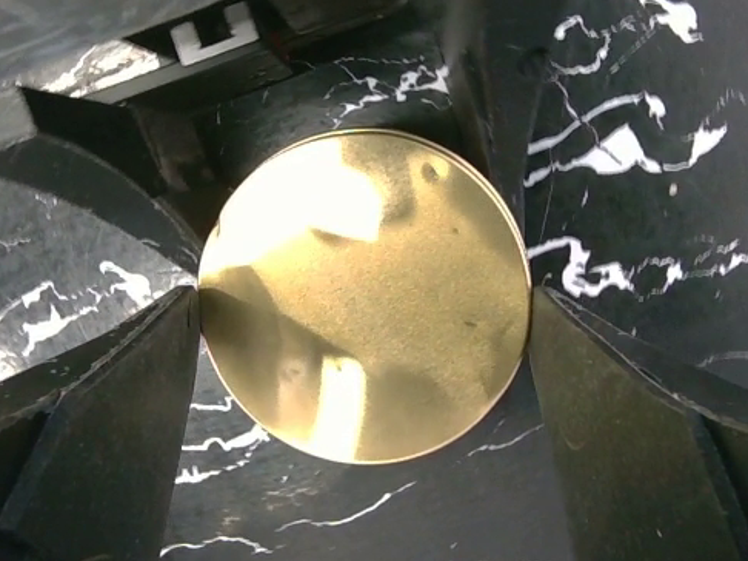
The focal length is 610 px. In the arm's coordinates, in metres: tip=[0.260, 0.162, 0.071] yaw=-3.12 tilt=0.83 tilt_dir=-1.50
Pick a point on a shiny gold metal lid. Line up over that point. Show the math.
Shiny gold metal lid: pixel (363, 278)
Spot straight below the gripper: (365, 300)
Gap right in the picture ≈ 0.000 m
Gap up in the picture ≈ 0.006 m
Picture right, in the arm's axes = (cos(yaw), sin(yaw)) = (cos(-3.12), sin(-3.12)) = (-1.000, -0.022)
Picture up, in the arm's axes = (-sin(yaw), cos(yaw)) = (0.022, -1.000)
Move = gap right * picture right + gap up * picture up = 0.000 * (-1.000, -0.022) + 0.006 * (0.022, -1.000) = (0.000, -0.006) m
Goal = tip + move = (0.260, 0.162) + (0.000, -0.006) = (0.260, 0.156) m
Distance to move = sqrt(0.000^2 + (-0.006)^2) = 0.006 m
Lined up before moving (within 0.02 m)? 0.006 < 0.02, so yes
